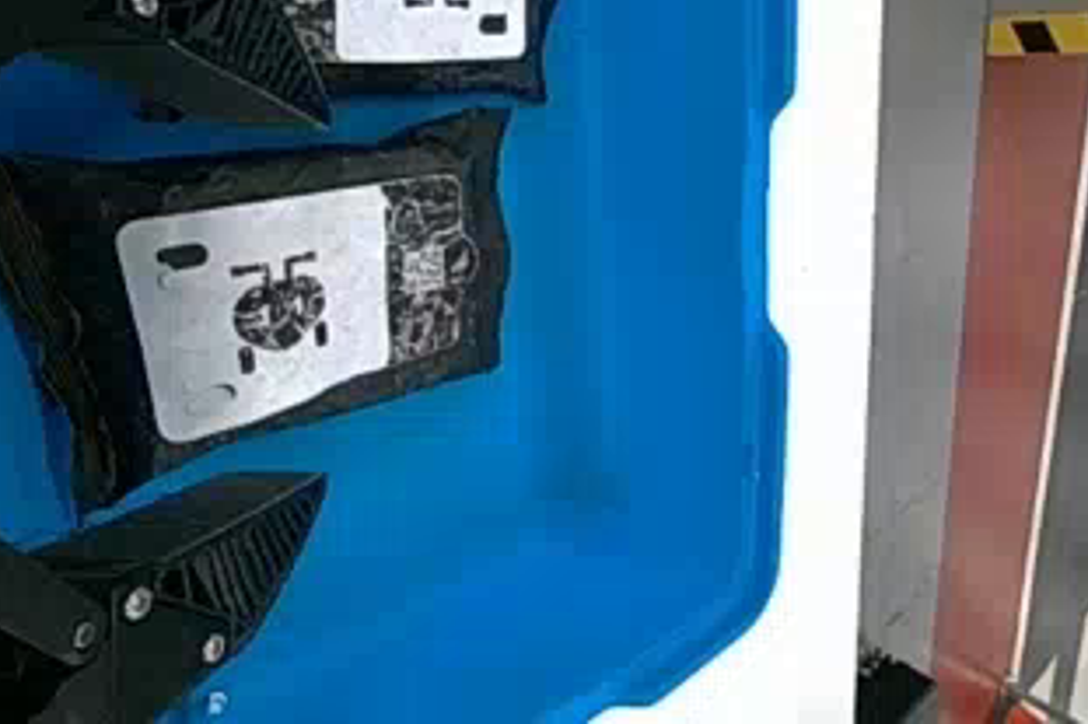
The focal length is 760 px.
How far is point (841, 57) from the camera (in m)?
0.387
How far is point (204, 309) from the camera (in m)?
0.184
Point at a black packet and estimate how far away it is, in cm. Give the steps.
Position in the image: (250, 292)
Endpoints: (22, 335), (502, 287)
Apparent span = sqrt((502 - 22)^2 + (335 - 287)^2) = 482 px
Actual span ≈ 12.9 cm
Distance from the camera = focal length * actual span / apparent span = 760 * 12.9 / 482 = 20.3 cm
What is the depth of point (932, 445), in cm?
233.8
